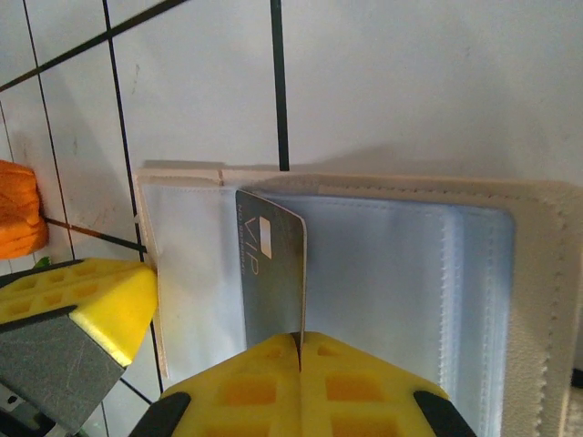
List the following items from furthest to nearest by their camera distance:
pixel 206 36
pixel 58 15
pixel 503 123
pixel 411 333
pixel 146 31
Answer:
pixel 58 15 → pixel 146 31 → pixel 206 36 → pixel 411 333 → pixel 503 123

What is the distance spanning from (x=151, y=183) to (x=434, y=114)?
0.125 metres

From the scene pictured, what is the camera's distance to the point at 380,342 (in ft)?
0.321

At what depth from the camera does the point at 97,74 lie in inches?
6.85

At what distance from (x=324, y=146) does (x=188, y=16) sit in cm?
7.2

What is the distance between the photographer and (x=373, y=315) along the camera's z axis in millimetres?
97

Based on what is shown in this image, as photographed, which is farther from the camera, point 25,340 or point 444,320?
point 25,340

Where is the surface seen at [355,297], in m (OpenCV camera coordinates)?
(0.018, 0.021, 0.099)

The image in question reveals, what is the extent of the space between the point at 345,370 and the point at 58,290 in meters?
0.131

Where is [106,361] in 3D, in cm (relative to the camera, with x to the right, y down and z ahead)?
(-7.4, 5.6, 14.4)

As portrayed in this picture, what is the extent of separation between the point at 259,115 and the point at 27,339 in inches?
4.48

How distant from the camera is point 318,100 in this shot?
97mm

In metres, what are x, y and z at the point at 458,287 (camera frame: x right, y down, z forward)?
(0.039, 0.015, 0.083)

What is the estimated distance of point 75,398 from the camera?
0.142 m

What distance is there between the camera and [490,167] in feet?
0.242

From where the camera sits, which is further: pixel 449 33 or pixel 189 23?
pixel 189 23

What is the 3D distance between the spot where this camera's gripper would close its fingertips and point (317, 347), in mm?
14

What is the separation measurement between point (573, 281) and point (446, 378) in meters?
0.037

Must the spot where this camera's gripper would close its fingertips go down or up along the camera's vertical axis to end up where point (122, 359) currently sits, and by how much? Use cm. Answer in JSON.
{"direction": "down", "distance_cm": 2.2}

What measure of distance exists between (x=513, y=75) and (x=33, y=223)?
0.303 metres

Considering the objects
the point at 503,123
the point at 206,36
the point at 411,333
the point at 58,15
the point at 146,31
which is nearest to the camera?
the point at 503,123

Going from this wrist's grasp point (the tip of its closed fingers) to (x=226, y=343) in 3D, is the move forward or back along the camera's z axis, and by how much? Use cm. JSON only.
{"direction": "forward", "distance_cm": 5.2}

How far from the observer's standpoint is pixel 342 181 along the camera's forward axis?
9.7 cm

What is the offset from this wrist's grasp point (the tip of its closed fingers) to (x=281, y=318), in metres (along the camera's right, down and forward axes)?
(-0.005, -0.006, 0.012)

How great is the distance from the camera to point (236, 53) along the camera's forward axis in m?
0.113

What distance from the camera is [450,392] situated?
8.8cm

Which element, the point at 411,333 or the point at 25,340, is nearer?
the point at 411,333
